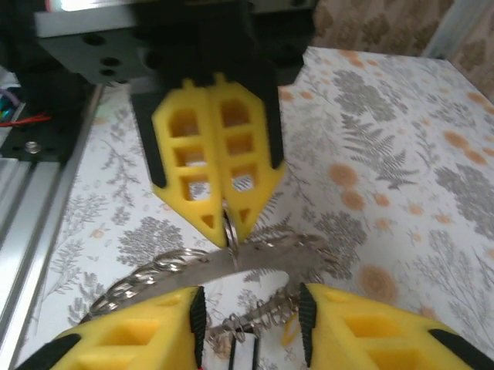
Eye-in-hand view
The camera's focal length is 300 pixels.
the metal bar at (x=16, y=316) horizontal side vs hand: left
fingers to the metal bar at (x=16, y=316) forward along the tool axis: 4.1 inches
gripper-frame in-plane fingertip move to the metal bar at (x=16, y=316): 7.3 inches to the left; 4.9 inches down
